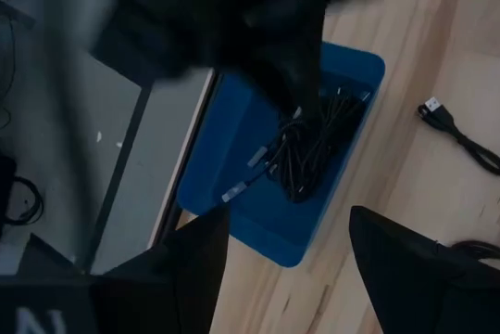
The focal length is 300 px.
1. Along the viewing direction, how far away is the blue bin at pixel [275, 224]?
41.4cm
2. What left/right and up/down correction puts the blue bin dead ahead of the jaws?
0.1cm to the left, 15.6cm down
